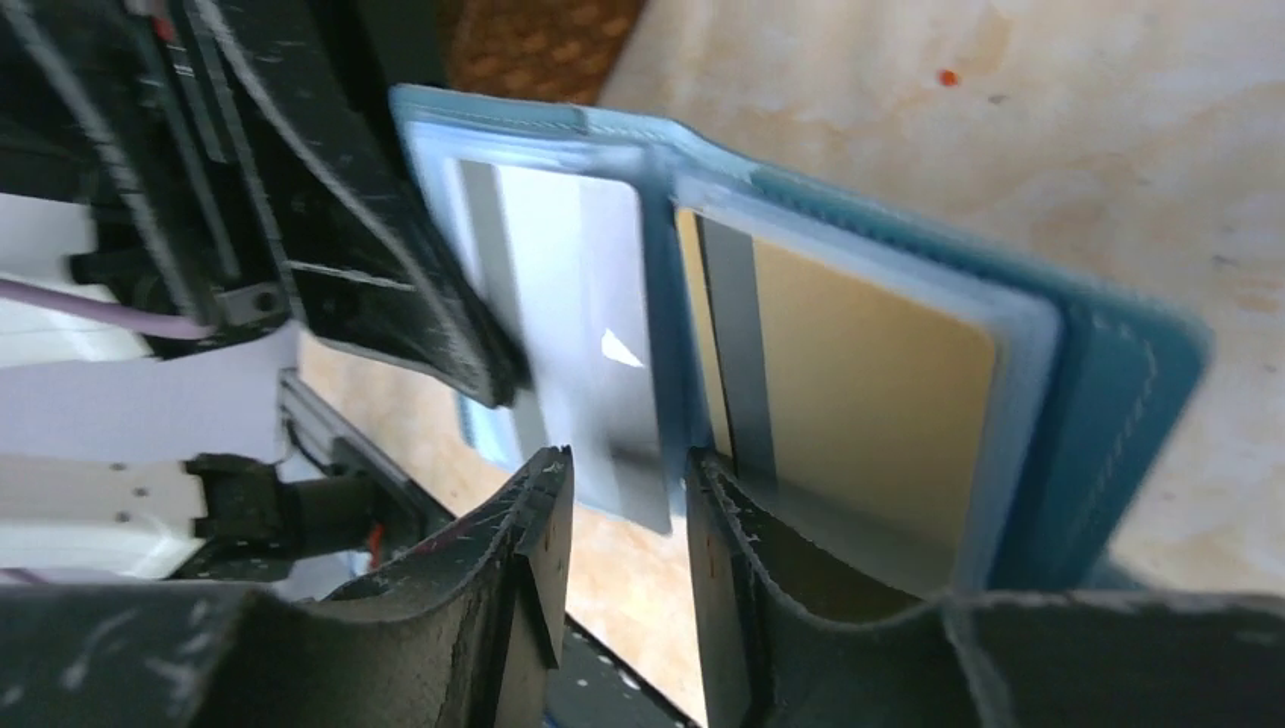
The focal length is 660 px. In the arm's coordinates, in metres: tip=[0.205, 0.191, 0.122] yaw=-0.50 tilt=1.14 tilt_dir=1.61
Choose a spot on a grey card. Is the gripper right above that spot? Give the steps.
Grey card: pixel (569, 302)
Going straight down, the gripper lands at: (625, 458)
Offset right in the picture ≈ 0.003 m
Offset up in the picture ≈ 0.034 m
Picture right, in the arm's axes = (cos(yaw), sin(yaw)) = (cos(-0.50), sin(-0.50)) = (0.878, -0.479)
Picture up, in the arm's axes = (-sin(yaw), cos(yaw)) = (0.479, 0.878)
Move = offset right × picture right + offset up × picture up = 0.003 × (0.878, -0.479) + 0.034 × (0.479, 0.878) = (0.019, 0.028) m
New position = tip + move = (0.205, 0.191) + (0.019, 0.028) = (0.224, 0.219) m
Distance to move = √(0.019² + 0.028²) = 0.034 m
Lined up (within 0.02 m)? 0.034 ≥ 0.02, so no
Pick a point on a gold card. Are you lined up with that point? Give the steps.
Gold card: pixel (864, 395)
Going straight down, the gripper lands at: (625, 458)
Offset right in the picture ≈ 0.062 m
Offset up in the picture ≈ 0.016 m
Picture right, in the arm's axes = (cos(yaw), sin(yaw)) = (cos(-0.50), sin(-0.50)) = (0.878, -0.479)
Picture up, in the arm's axes = (-sin(yaw), cos(yaw)) = (0.479, 0.878)
Move = offset right × picture right + offset up × picture up = 0.062 × (0.878, -0.479) + 0.016 × (0.479, 0.878) = (0.062, -0.016) m
New position = tip + move = (0.205, 0.191) + (0.062, -0.016) = (0.267, 0.175) m
Distance to move = √(0.062² + (-0.016)²) = 0.064 m
Lined up (within 0.02 m)? 0.064 ≥ 0.02, so no
